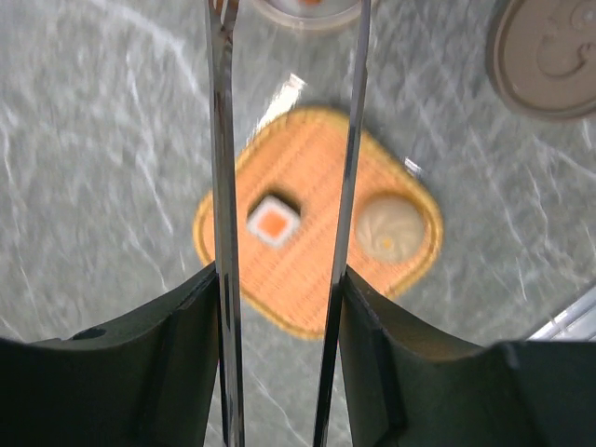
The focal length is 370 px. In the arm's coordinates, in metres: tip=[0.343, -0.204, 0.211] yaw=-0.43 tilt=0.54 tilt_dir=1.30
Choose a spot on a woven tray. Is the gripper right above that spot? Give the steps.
Woven tray: pixel (294, 157)
Going straight down, the gripper lands at: (313, 172)
Error right in the image: about -0.016 m
Error up in the image: about 0.014 m
Image right, in the arm's axes = (cos(yaw), sin(yaw)) = (cos(-0.43), sin(-0.43)) = (0.909, -0.417)
Image up, in the arm's axes = (-sin(yaw), cos(yaw)) = (0.417, 0.909)
Move = error right * image right + error up * image up = -0.016 * (0.909, -0.417) + 0.014 * (0.417, 0.909) = (-0.009, 0.019) m
Goal = tip + move = (0.343, -0.204) + (-0.009, 0.019) = (0.334, -0.185) m
Distance to move = sqrt((-0.009)^2 + 0.019^2) = 0.021 m
Lined up (within 0.02 m)? 0.021 >= 0.02, so no
